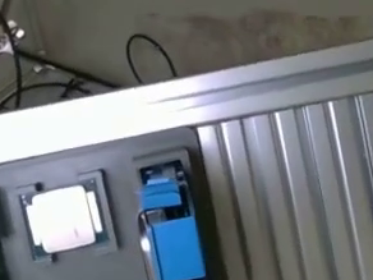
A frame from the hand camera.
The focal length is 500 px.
From the camera's point of view, is the point at x=321, y=10 or the point at x=276, y=197 farther away?
Answer: point at x=321, y=10
From the camera's point of view, is the point at x=284, y=169 or the disk at pixel x=174, y=243 farther away?
Answer: point at x=284, y=169
From the camera's point of view, is the point at x=8, y=267 or the point at x=178, y=188 farther away?
Answer: point at x=8, y=267
